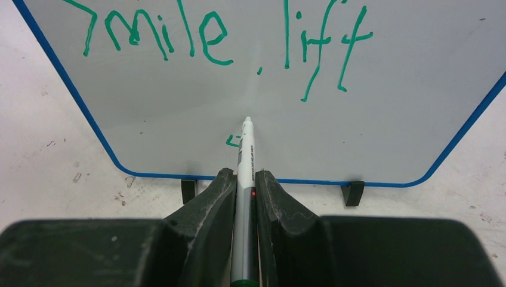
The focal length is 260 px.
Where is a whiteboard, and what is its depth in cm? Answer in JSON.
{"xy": [149, 114], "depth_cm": 20.4}
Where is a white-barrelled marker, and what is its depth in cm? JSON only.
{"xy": [246, 152], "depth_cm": 15.1}
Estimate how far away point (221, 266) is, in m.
0.075
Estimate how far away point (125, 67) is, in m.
0.174
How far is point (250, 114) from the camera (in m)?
0.198
